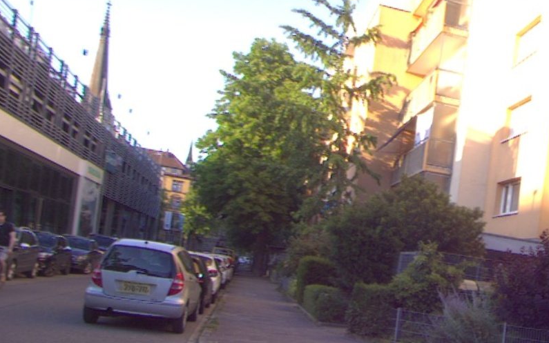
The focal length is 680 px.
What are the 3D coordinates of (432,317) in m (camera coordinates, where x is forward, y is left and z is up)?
(13.88, -3.28, -2.91)

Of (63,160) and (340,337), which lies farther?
(63,160)

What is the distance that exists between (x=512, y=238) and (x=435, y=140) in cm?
619

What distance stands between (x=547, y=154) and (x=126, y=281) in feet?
46.0

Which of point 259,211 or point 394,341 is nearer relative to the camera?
point 394,341

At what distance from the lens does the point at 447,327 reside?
12.8 metres

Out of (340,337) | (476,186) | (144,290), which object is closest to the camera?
(144,290)

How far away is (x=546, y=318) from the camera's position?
11.5 metres

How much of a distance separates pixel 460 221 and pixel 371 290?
4749 mm

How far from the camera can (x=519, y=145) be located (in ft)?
76.8

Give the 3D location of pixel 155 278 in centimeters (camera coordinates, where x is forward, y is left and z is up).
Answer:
(1284, 208, -187)

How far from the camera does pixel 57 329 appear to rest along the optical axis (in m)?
11.9

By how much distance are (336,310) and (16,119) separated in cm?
2048

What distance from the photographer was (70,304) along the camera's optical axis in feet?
54.2

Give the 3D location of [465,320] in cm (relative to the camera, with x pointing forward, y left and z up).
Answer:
(1245, -359, -269)

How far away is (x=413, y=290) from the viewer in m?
13.9

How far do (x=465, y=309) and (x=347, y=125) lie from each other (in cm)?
1995

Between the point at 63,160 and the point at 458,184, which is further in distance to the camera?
the point at 63,160

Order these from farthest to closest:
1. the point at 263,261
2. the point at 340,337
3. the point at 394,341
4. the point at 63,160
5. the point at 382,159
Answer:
the point at 263,261 > the point at 63,160 > the point at 382,159 > the point at 340,337 > the point at 394,341

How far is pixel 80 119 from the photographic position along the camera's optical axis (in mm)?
43941

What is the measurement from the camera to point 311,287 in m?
20.2

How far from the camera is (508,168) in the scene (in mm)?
24120

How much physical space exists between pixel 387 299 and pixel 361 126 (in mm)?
21609
